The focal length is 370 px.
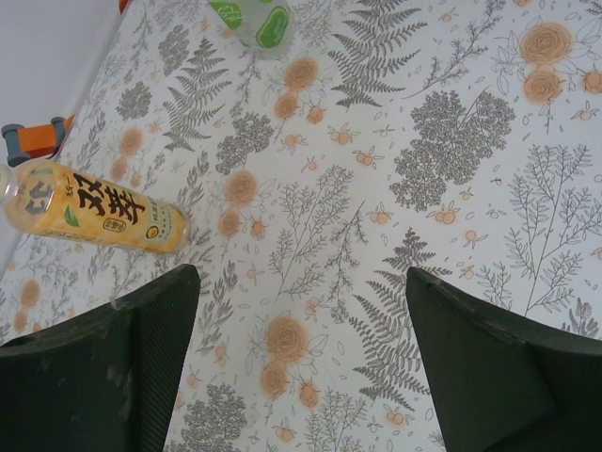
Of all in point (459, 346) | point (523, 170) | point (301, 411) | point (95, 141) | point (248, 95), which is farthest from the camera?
point (95, 141)

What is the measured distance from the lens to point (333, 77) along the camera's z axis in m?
0.403

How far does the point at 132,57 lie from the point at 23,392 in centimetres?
57.7

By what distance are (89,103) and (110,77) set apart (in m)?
0.050

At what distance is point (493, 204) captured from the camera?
0.322 metres

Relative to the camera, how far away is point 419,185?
349 mm

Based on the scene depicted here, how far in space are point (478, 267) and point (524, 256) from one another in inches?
1.45

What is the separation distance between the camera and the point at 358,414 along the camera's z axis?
0.333 metres

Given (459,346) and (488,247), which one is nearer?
(459,346)

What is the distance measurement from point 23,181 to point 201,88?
0.838 ft

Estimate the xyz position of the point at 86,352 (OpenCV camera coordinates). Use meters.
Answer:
(-0.044, 0.026, 0.077)

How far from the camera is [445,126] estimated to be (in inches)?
13.74

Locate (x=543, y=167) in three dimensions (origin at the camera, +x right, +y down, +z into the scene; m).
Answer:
(0.211, -0.051, 0.313)

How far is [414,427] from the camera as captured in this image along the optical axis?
0.315m

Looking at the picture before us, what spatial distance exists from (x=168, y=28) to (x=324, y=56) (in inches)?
9.89

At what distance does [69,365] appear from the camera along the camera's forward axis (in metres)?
0.071

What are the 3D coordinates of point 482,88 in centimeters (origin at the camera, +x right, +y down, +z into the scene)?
(17.3, -12.9, 34.3)

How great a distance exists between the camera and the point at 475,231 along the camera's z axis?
0.324m

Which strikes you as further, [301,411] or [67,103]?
[67,103]

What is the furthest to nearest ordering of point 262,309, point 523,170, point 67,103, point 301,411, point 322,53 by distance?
point 67,103 → point 322,53 → point 262,309 → point 301,411 → point 523,170

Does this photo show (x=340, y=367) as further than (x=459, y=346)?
Yes

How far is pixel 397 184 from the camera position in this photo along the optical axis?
357mm

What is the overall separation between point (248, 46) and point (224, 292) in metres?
0.282
